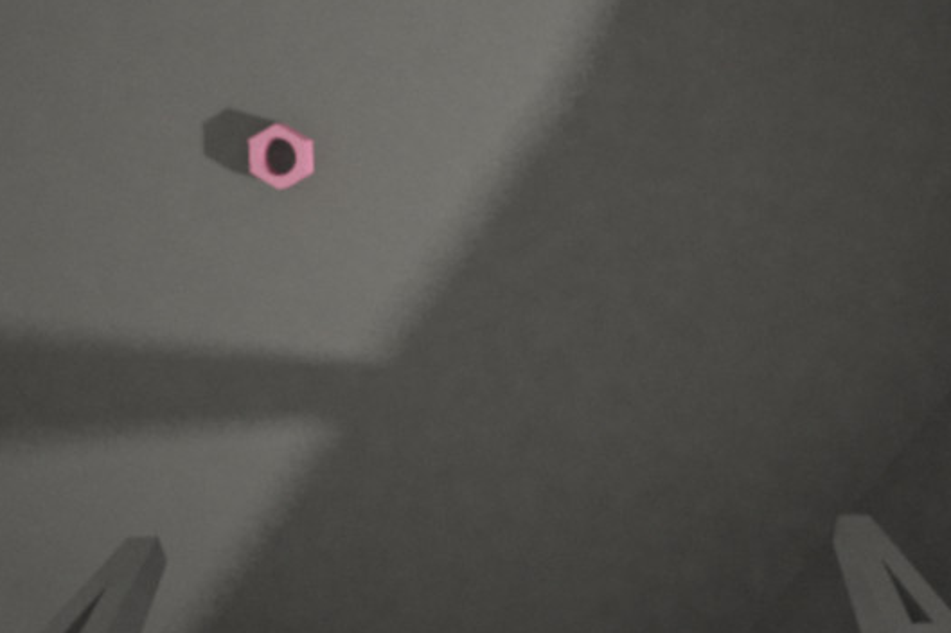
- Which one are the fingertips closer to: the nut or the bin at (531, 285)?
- Looks like the bin.
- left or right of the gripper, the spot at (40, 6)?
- Left!
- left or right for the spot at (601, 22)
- I'm going with right.
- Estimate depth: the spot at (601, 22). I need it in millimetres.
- 157 millimetres from the camera.
